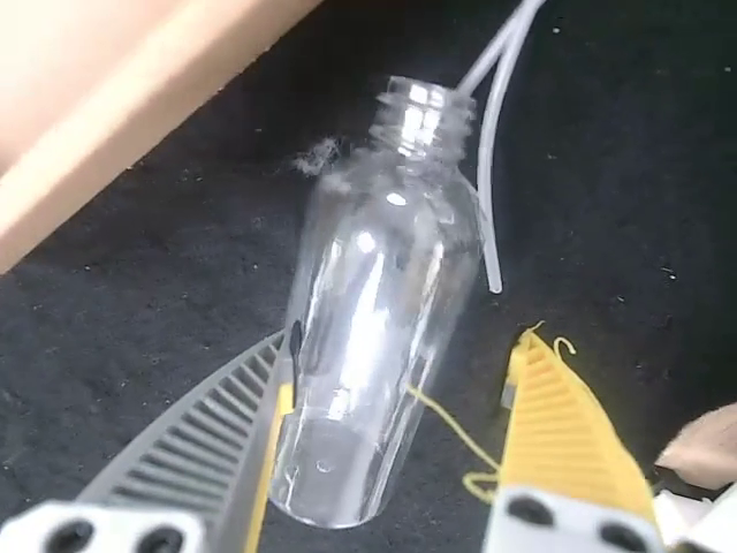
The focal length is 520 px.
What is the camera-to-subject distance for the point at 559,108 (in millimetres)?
135

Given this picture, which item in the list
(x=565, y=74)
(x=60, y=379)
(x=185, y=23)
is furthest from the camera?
(x=60, y=379)

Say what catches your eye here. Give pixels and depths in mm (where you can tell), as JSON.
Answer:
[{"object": "table", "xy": [174, 289], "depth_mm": 167}, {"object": "uncapped bottle", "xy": [380, 289]}, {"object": "thin tubes", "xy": [486, 173], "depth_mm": 143}, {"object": "cardboard box", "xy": [116, 115], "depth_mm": 87}]

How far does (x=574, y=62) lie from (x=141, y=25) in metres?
0.11

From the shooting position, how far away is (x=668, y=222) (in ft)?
0.47

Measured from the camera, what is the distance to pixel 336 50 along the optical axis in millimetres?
136

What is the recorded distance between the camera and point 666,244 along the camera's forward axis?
14.6 centimetres

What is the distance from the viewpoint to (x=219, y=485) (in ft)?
0.28

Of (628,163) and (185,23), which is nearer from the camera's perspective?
(185,23)

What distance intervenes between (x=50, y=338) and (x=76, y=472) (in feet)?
0.19

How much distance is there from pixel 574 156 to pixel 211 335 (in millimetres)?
122

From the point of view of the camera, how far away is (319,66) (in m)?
0.14

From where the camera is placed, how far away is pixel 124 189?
15.6 centimetres

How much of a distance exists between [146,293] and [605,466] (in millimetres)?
138

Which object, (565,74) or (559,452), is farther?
(565,74)

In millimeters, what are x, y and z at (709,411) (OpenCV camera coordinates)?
(111, 45, 165)

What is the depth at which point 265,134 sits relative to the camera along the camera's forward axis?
146mm

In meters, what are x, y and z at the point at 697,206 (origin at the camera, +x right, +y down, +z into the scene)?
(0.092, -0.017, 0.141)
